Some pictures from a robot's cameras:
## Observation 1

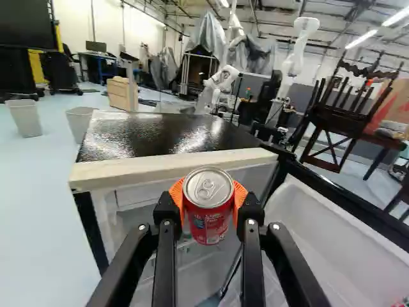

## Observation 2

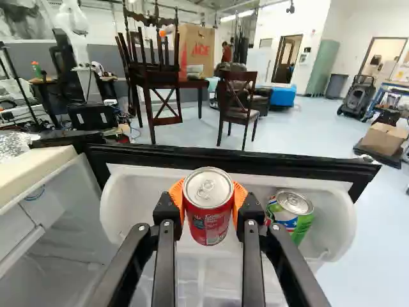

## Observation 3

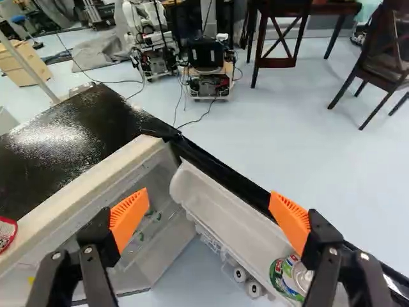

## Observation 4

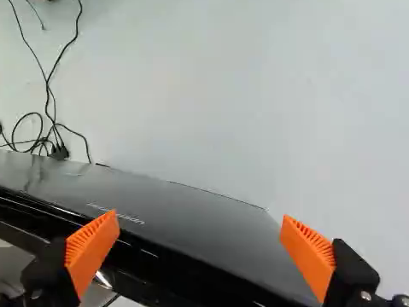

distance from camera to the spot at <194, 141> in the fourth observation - 97cm
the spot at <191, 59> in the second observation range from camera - 210cm
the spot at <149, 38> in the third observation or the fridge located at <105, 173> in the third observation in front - the fridge located at <105, 173> in the third observation
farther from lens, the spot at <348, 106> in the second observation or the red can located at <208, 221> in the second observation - the spot at <348, 106> in the second observation
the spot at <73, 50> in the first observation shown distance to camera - 497cm
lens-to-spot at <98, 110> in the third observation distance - 42cm
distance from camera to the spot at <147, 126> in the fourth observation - 104cm
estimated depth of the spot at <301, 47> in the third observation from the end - 557cm
